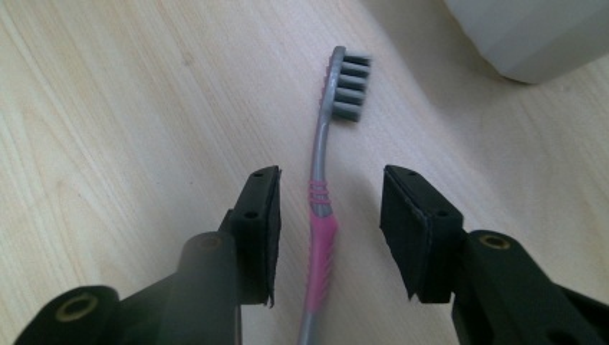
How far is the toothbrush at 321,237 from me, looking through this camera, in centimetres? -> 12.5 cm
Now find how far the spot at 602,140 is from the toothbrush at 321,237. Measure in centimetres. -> 12.1 cm
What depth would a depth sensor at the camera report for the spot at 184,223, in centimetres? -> 13.8 cm
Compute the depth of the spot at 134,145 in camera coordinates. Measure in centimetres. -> 14.2 cm
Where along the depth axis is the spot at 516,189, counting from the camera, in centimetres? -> 12.8 cm
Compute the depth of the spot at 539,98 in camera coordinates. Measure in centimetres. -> 12.9 cm
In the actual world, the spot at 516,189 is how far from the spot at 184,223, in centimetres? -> 14.2 cm
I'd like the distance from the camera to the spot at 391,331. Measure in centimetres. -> 12.9 cm
